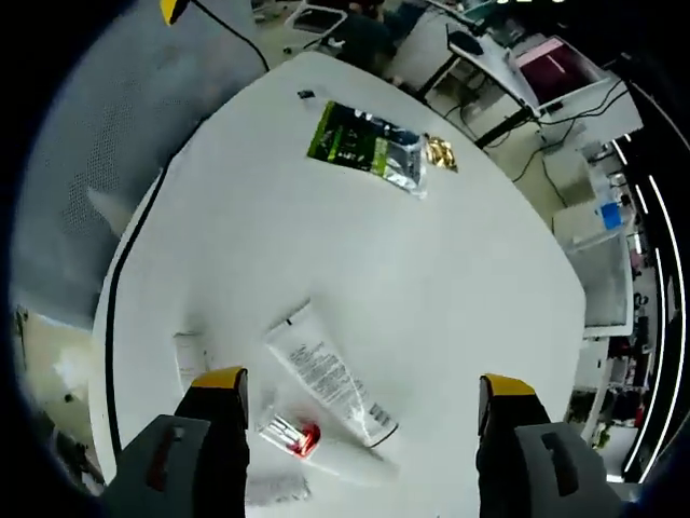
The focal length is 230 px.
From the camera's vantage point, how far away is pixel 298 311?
20.3 cm

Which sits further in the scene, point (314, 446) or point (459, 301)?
point (459, 301)

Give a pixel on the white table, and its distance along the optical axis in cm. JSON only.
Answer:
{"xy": [453, 270], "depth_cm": 27.9}

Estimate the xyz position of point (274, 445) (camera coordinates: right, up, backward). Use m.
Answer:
(-0.086, -0.177, -0.170)

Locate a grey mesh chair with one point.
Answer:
(97, 162)

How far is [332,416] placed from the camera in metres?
0.198

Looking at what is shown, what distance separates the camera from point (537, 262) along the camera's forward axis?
0.385m

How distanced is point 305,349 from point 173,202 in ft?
0.669

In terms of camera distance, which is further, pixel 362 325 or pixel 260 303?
pixel 362 325

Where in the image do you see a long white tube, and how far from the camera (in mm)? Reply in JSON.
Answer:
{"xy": [323, 372], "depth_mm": 202}

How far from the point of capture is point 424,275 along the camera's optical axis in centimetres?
26.0

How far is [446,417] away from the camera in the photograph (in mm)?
247

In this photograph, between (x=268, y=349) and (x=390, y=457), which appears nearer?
(x=268, y=349)

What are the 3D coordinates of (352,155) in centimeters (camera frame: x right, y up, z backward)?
(-0.9, 13.6, -24.7)

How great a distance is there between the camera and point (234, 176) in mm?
197

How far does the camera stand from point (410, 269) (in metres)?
0.254

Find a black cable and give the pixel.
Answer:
(111, 322)

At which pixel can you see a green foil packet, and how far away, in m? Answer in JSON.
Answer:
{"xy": [367, 146], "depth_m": 0.257}

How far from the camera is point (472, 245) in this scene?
0.301 meters

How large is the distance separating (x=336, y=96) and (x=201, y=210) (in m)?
0.243

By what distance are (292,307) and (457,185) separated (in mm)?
291

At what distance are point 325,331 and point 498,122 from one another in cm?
200.3

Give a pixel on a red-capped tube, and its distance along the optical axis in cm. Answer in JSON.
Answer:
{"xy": [311, 445], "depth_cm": 15.4}
